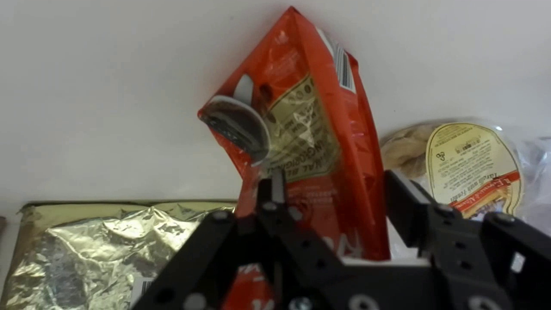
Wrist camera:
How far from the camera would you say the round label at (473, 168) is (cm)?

about 26.8cm

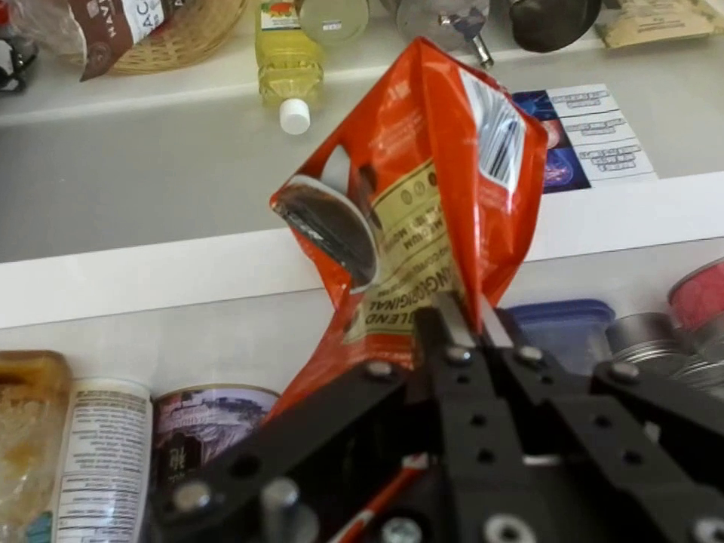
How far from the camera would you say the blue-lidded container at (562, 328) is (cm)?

about 30.5cm

